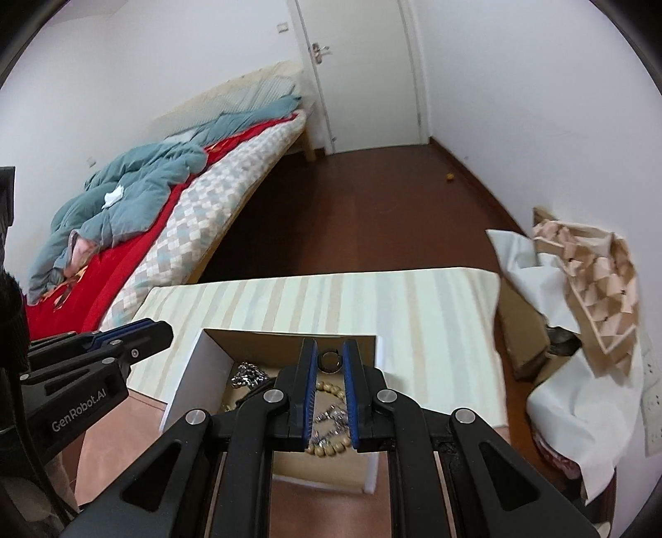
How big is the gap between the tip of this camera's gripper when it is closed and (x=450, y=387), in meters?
0.16

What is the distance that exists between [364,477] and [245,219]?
60.96 inches

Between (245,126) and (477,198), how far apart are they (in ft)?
5.06

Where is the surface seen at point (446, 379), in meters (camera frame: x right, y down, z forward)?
(0.115, 0.097, 0.221)

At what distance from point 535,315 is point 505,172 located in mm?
784

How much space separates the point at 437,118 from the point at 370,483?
2.19 meters

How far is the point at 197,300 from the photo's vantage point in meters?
0.38

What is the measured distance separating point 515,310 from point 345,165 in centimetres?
164.1

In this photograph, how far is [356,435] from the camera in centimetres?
6.5

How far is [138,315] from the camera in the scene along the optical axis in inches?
14.88

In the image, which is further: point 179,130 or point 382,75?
point 179,130

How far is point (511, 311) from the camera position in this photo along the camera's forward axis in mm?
571

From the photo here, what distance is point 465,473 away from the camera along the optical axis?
0.142 feet

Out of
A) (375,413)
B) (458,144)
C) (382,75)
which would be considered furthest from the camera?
(382,75)

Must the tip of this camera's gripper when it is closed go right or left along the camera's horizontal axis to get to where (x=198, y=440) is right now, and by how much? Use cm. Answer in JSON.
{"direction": "left", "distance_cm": 3.7}

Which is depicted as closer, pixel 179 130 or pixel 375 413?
pixel 375 413

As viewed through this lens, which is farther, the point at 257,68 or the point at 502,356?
the point at 257,68

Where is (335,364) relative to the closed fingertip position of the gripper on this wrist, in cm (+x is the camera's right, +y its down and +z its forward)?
(0.2, 0.8, 0.2)

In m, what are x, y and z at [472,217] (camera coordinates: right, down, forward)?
(0.707, -0.314, 1.098)

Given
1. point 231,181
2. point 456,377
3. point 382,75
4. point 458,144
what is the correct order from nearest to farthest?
point 456,377 → point 231,181 → point 458,144 → point 382,75

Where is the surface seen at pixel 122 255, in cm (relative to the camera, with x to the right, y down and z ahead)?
(-49.6, -6.3, 46.0)

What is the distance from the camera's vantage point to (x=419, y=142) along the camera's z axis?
6.370 feet

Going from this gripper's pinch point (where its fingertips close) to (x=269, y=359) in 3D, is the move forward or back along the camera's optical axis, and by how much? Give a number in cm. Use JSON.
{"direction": "forward", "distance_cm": 12.3}

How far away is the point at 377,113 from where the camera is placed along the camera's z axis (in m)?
1.78

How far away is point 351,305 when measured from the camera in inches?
12.27

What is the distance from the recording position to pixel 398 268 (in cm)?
95.8

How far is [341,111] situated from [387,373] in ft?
7.13
